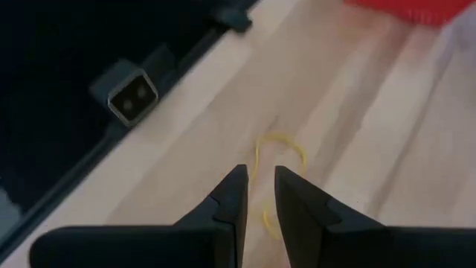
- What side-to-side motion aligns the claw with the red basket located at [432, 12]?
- Right 205 mm
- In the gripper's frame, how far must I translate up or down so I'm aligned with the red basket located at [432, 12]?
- Up 91 mm
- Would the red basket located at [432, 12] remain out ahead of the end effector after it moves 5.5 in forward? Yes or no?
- Yes
